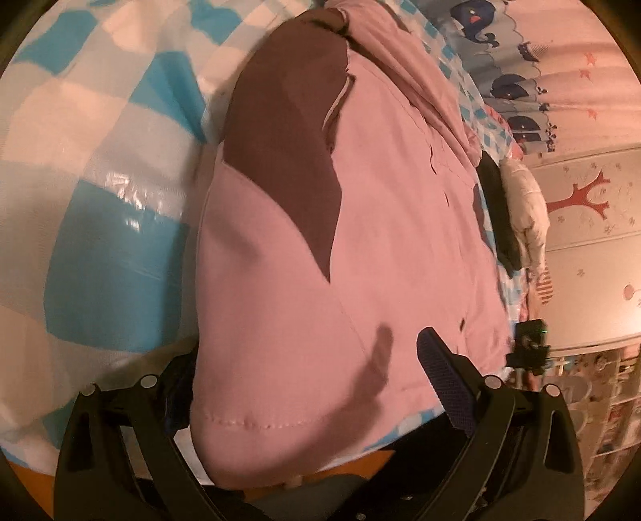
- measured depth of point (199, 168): 107 millimeters
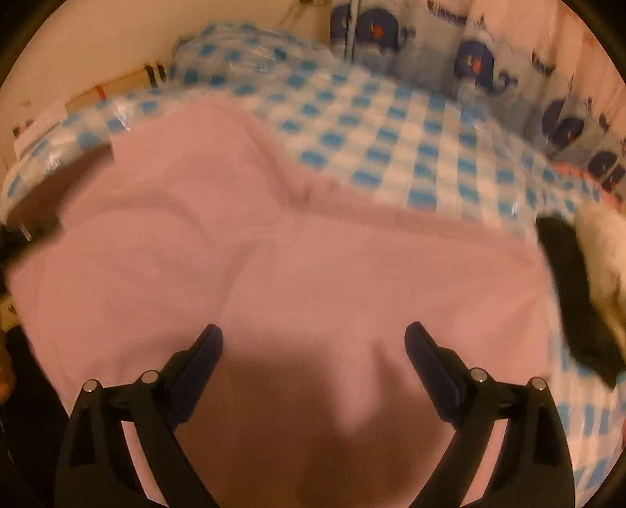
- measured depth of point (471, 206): 388 millimeters
